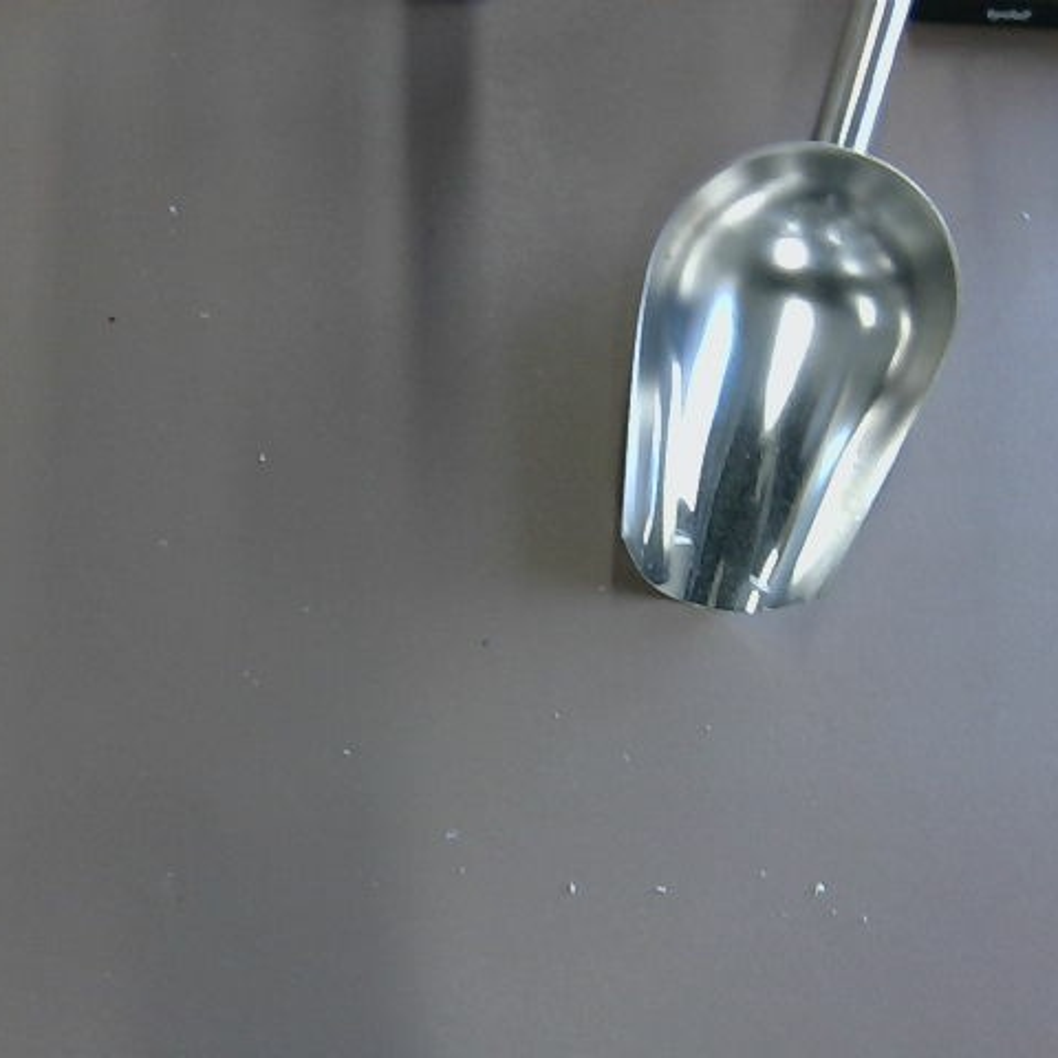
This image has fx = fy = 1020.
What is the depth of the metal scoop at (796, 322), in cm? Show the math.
Physical span ≈ 18.2 cm
Edges: (752, 611), (838, 53)
Span in pixels = sqrt((838 - 752)^2 + (611 - 53)^2) = 565 px
Depth = focal length * physical span / span in pixels = 1020 * 18.2 / 565 = 32.9 cm
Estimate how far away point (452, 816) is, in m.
0.329
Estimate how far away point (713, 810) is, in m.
0.332
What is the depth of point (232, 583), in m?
0.334
